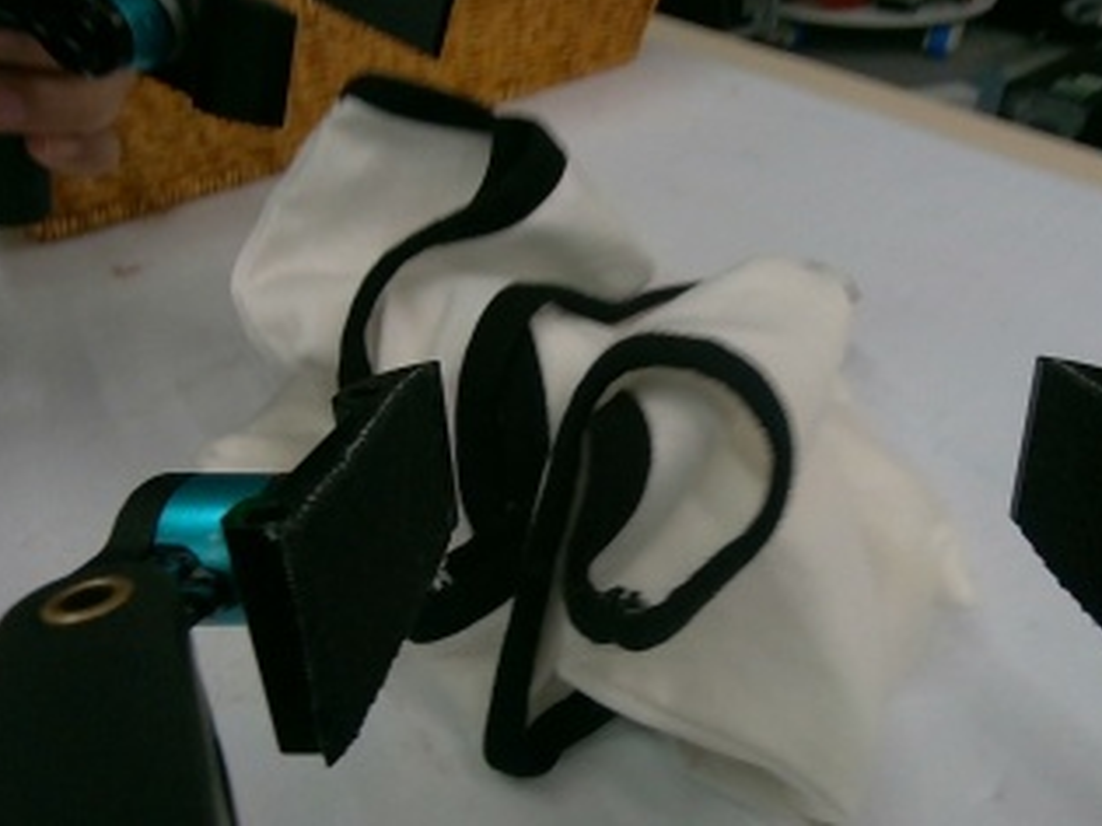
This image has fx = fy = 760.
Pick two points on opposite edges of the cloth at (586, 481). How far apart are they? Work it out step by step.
Actual size ≈ 17.1 cm
Edges: (239, 307), (915, 646)
Size in pixels = √((915 - 239)² + (646 - 307)²) = 756 px
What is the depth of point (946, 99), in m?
1.84
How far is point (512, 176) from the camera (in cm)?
16.4
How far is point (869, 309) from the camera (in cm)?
27.9
